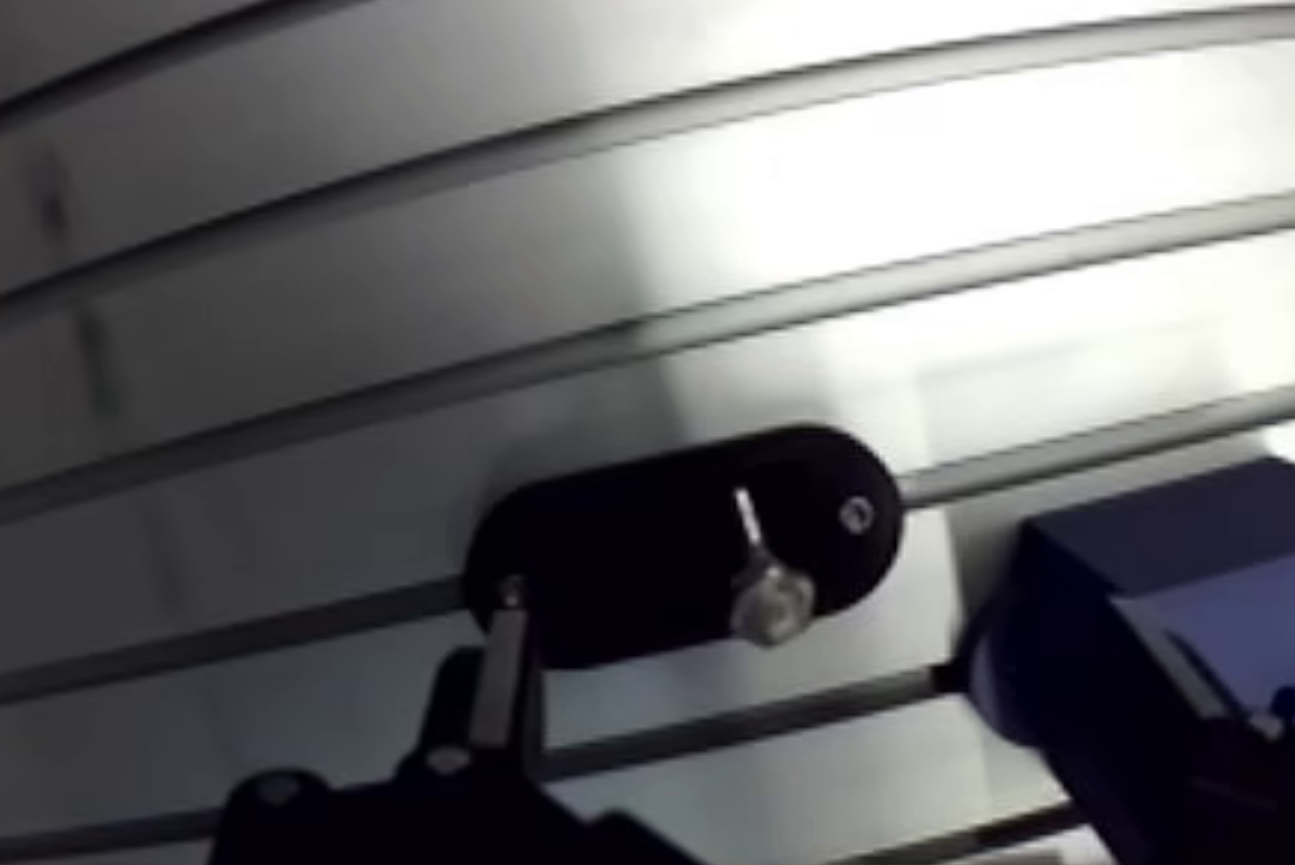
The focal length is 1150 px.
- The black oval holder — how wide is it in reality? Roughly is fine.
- 5 centimetres, roughly.
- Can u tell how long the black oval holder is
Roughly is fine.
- close to 10 centimetres
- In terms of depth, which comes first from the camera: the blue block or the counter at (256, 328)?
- That's the blue block.
